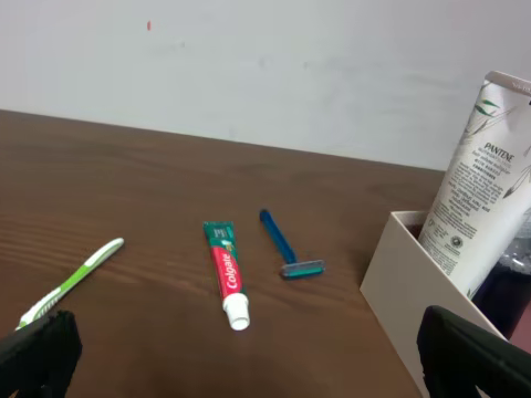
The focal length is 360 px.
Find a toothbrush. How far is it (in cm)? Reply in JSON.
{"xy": [44, 304], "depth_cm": 28.9}
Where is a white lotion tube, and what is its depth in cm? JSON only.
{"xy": [527, 136], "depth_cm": 20.8}
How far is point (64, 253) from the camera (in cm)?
35.0
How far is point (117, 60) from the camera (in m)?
0.569
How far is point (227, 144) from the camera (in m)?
0.612
